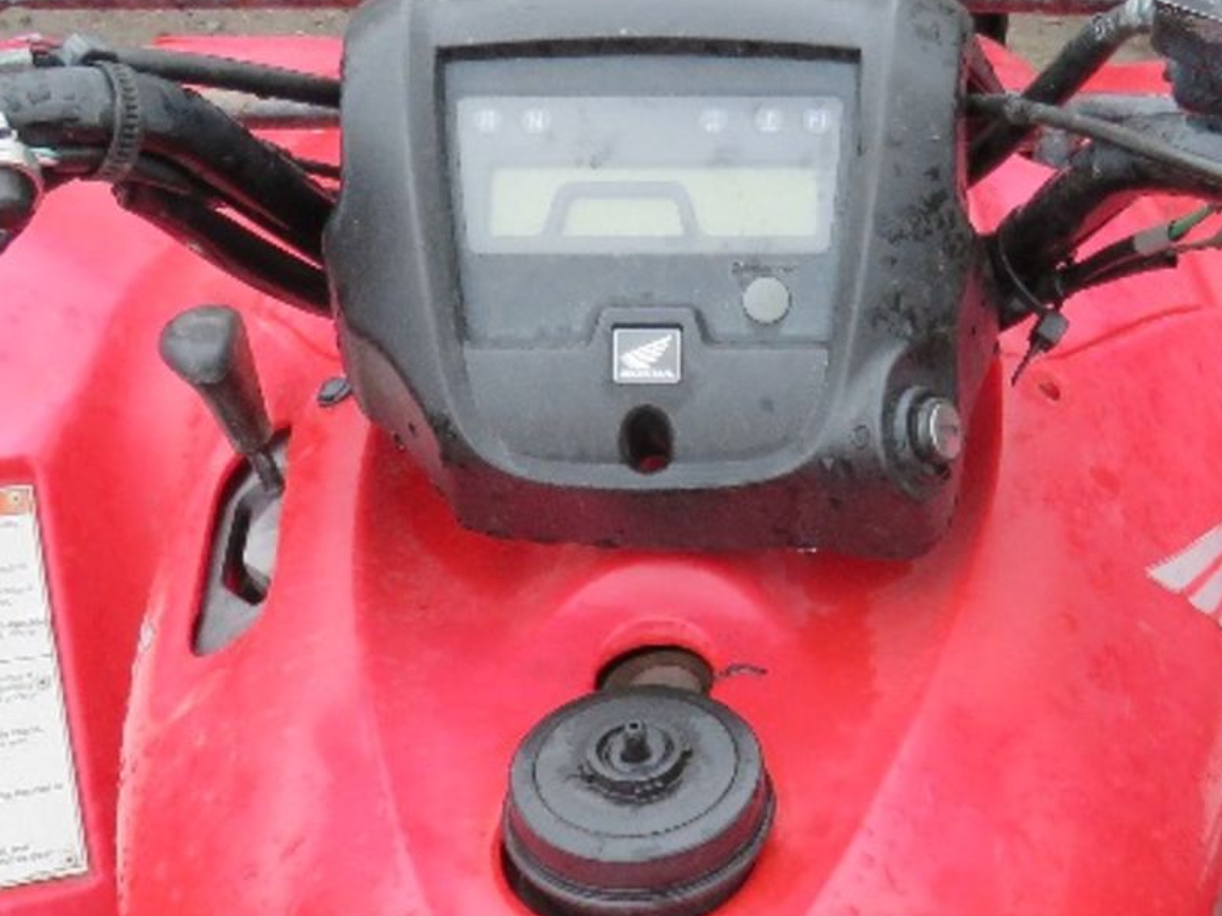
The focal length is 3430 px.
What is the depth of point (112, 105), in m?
0.86
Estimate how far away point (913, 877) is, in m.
0.86
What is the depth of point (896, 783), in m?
0.87
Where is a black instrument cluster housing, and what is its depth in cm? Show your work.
Location: (557, 316)
Endpoints: (347, 170), (979, 375)
Size in pixels = √((979 − 347)² + (375 − 170)²) = 664 px
Physical size ≈ 17.1 cm
Depth = focal length × physical size ÷ size in pixels = 3430 × 17.1 ÷ 664 = 88.3 cm
